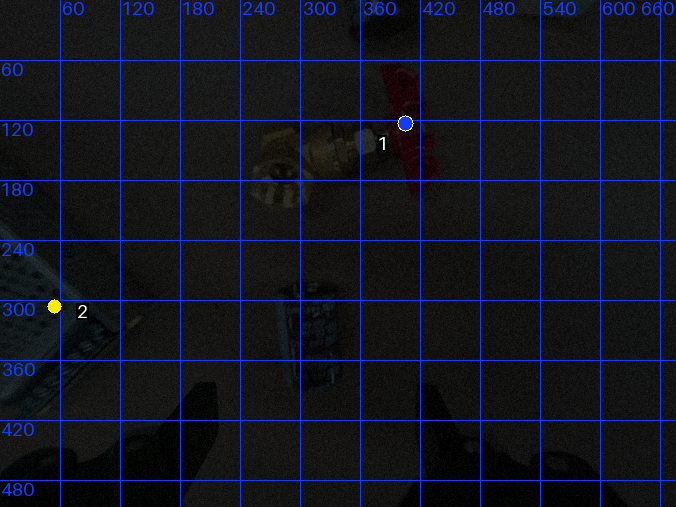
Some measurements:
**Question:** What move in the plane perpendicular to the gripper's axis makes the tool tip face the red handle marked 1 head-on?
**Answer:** 1.3 inches to the right; 4.4 inches up

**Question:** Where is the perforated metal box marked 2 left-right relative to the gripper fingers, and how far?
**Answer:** 4.5 inches to the left

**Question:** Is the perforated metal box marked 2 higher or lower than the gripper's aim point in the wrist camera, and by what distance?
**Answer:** 1.6 inches up

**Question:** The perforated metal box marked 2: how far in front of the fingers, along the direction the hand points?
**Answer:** 0.6 inches

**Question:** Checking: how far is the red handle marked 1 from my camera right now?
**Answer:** 5.7 inches

